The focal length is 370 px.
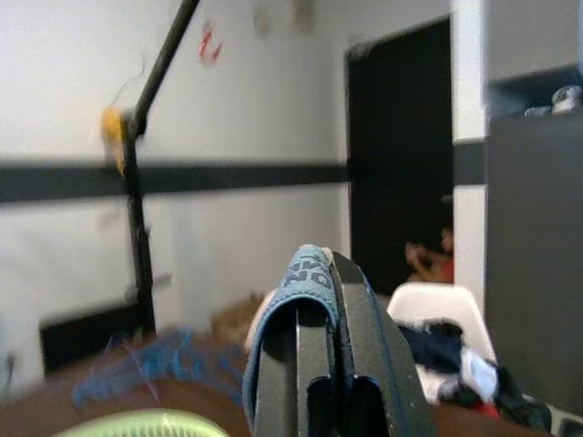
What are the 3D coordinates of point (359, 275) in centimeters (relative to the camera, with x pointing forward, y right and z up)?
(9.2, 1.7, -1.6)

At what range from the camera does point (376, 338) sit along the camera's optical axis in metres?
0.074

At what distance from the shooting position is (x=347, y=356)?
0.070 m

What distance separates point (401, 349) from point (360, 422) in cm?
1.6

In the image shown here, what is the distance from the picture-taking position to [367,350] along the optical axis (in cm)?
7.1

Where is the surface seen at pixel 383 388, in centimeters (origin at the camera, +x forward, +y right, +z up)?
(6.5, 1.7, -3.1)

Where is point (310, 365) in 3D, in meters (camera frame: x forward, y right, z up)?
(0.067, 0.004, -0.028)

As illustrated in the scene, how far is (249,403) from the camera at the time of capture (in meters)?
0.074

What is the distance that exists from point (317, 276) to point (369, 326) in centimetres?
1.7

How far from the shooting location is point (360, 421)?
0.068 meters

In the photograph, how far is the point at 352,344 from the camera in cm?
7.1

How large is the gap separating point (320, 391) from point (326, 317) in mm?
15

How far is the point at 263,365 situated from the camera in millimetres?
70

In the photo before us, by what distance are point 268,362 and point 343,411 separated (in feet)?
0.054

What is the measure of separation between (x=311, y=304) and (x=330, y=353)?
0.037 ft

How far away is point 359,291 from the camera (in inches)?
3.36

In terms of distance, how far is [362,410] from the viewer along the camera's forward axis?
0.067m
